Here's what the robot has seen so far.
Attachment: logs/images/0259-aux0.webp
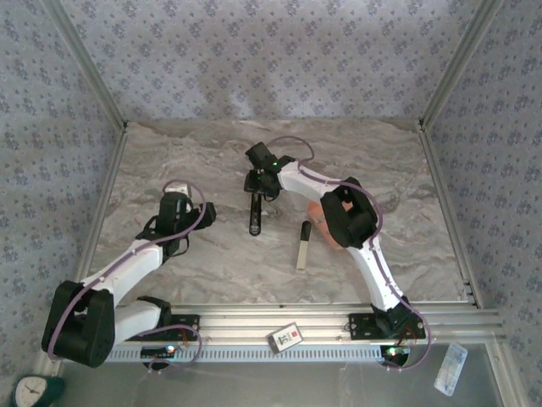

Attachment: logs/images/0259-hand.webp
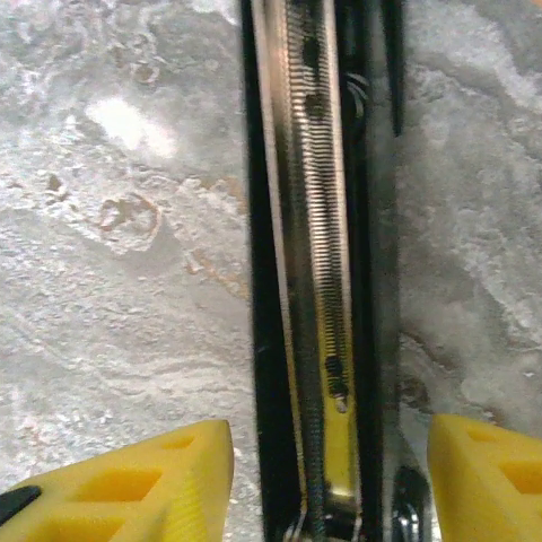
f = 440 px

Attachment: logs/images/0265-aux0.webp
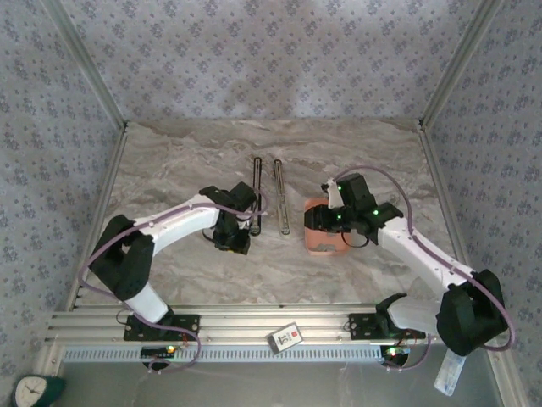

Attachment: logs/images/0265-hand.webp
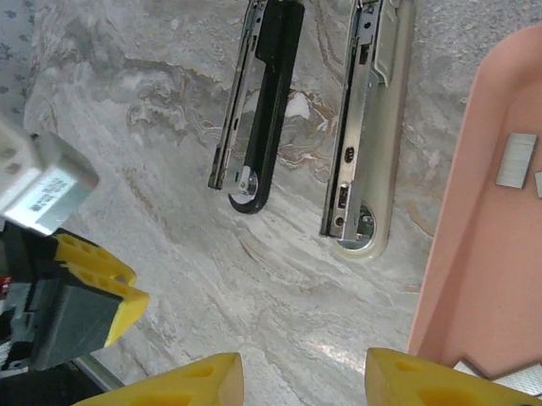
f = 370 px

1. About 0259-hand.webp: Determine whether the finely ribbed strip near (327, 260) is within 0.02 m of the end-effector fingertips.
no
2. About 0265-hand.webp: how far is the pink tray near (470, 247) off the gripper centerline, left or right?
right 0.087 m
